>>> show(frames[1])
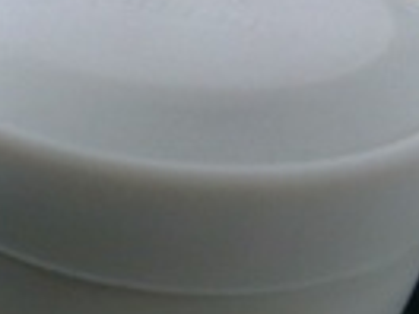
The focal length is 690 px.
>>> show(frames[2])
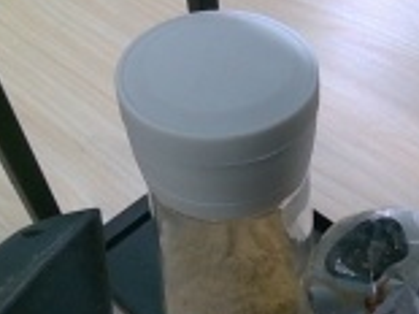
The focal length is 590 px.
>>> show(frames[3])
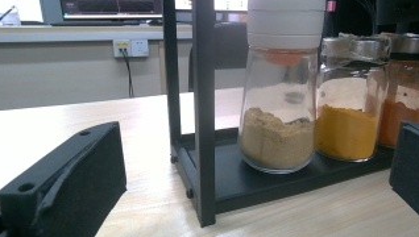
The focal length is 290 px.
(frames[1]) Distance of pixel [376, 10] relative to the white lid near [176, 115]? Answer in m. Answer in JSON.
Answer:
{"value_m": 0.035}
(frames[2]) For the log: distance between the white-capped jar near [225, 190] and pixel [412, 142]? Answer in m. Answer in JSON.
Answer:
{"value_m": 0.291}
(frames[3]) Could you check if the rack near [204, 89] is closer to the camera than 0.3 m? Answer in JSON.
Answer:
{"value": true}
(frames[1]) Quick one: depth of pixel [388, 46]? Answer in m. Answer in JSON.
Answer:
{"value_m": 0.074}
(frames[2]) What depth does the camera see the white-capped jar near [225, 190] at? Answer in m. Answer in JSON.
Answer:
{"value_m": 0.225}
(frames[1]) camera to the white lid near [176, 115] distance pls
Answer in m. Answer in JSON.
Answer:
{"value_m": 0.057}
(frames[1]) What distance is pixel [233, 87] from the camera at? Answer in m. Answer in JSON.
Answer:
{"value_m": 0.062}
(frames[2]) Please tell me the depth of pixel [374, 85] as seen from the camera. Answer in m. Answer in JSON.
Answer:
{"value_m": 0.516}
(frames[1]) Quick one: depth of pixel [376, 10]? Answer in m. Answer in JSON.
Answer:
{"value_m": 0.081}
